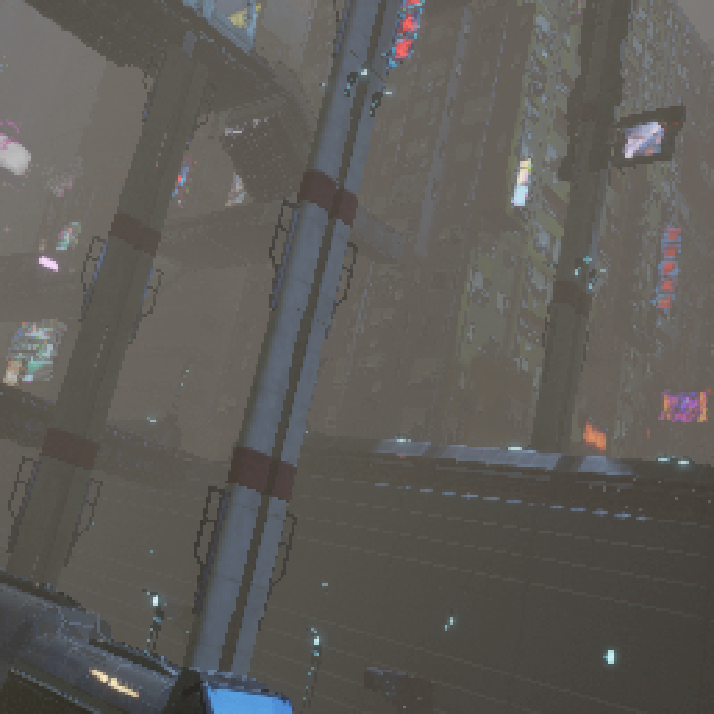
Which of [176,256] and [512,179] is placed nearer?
[512,179]

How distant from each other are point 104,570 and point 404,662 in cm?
2023

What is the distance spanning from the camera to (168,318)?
73335 mm

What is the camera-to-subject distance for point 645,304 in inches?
2767

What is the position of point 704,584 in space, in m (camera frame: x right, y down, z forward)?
(10.52, 7.00, 30.37)

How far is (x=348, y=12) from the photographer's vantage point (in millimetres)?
29481

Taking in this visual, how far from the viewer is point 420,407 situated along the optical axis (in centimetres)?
5349

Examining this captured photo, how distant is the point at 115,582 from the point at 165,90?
2642 cm

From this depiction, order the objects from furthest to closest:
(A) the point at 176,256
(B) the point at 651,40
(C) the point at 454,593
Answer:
(B) the point at 651,40 > (A) the point at 176,256 > (C) the point at 454,593

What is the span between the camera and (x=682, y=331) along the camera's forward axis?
261 feet

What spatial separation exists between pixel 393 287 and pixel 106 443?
21253 millimetres

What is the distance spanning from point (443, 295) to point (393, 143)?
13.7 m

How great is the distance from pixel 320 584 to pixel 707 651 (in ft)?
50.9

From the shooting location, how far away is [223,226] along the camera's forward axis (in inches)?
2112

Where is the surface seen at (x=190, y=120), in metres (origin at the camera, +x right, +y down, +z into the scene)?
(-7.32, -10.25, 37.16)

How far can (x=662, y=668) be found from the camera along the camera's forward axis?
30.3 meters

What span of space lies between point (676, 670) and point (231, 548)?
14765 millimetres

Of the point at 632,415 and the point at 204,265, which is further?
the point at 632,415

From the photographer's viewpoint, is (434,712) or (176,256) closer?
(434,712)

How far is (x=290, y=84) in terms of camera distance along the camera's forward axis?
44.5 meters

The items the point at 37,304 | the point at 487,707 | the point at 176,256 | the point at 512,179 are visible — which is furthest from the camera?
the point at 37,304

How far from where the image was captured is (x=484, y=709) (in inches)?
1297

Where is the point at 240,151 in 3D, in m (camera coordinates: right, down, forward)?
(-6.26, -10.76, 45.23)
